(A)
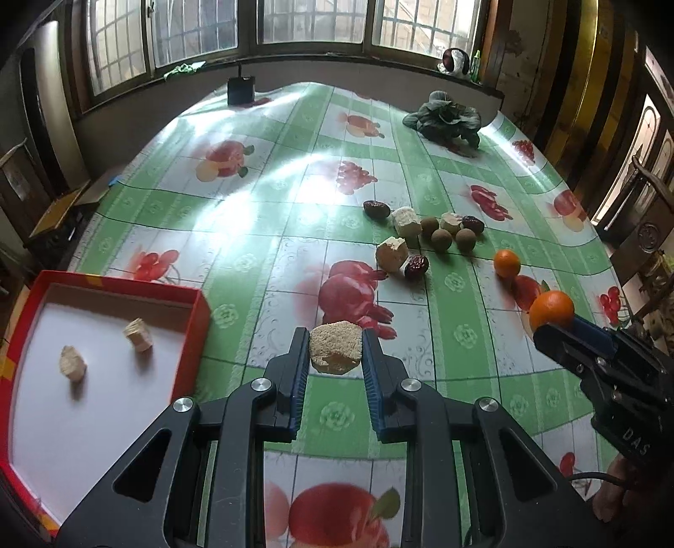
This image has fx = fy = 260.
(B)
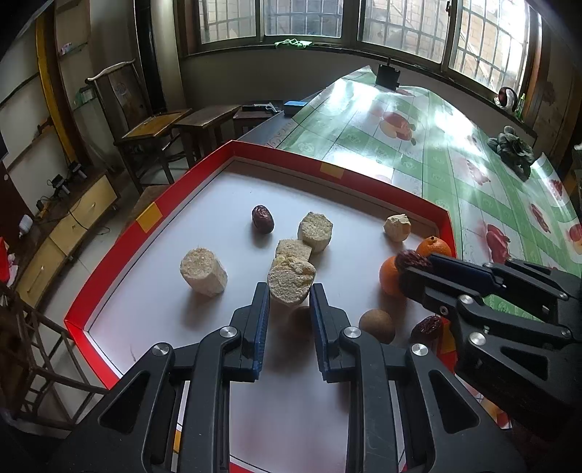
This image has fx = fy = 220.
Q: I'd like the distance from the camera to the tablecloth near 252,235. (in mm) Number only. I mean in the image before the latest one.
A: 260
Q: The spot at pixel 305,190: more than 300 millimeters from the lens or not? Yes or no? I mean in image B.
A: No
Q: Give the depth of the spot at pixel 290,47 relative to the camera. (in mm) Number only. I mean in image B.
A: 1024
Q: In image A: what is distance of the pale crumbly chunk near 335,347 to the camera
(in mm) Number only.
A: 111
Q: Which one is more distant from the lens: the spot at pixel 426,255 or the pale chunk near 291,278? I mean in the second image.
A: spot at pixel 426,255
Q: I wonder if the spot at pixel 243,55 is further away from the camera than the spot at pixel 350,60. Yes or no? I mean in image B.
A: Yes
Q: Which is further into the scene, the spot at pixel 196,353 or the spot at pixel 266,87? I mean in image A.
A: spot at pixel 266,87
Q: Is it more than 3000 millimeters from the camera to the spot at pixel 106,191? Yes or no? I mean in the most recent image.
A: No
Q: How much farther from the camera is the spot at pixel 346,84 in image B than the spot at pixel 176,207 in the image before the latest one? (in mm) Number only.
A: 110
